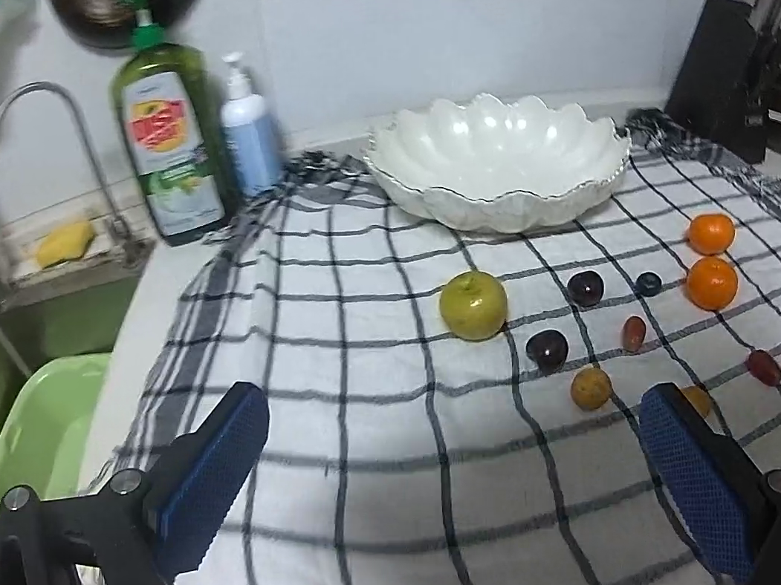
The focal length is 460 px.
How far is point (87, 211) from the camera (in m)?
0.497
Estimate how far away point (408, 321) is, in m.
0.347
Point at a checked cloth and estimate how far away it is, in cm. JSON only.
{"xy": [444, 541], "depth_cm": 20.6}
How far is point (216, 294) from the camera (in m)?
0.378
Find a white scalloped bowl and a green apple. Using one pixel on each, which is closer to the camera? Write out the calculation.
White scalloped bowl: at (481, 165), depth ≈ 54.8 cm
Green apple: at (472, 303), depth ≈ 30.6 cm
Comparison: 30.6 < 54.8
Answer: green apple
